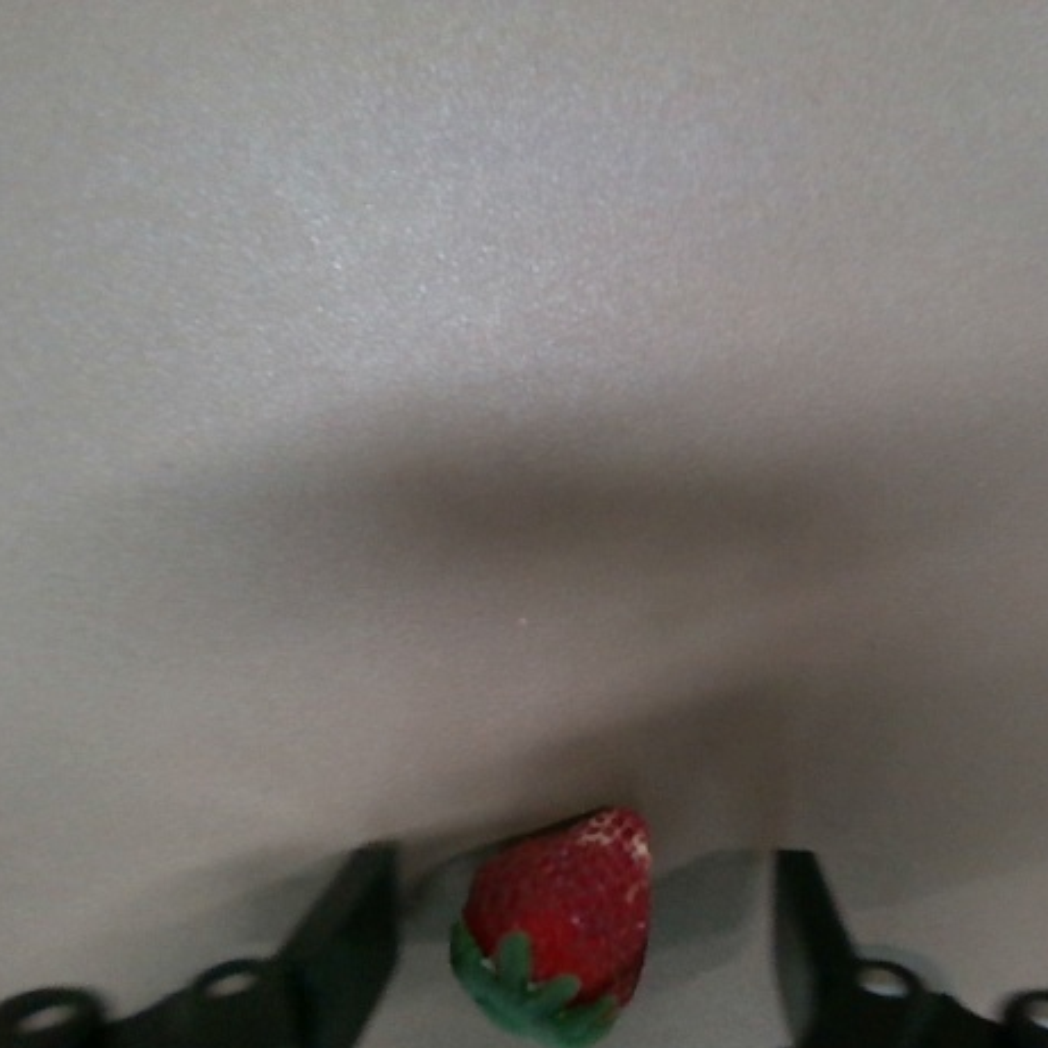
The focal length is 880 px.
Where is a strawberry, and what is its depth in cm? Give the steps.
Pixel: (549, 937)
Endpoints: (514, 1031), (604, 810)
Size in pixels = √((604 − 514)² + (1031 − 810)²) = 239 px
Real size ≈ 3.4 cm
Distance from the camera = focal length × real size ÷ size in pixels = 880 × 3.4 ÷ 239 = 12.5 cm
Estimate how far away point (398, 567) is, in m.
0.135
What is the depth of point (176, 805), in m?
0.139
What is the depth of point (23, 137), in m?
0.118
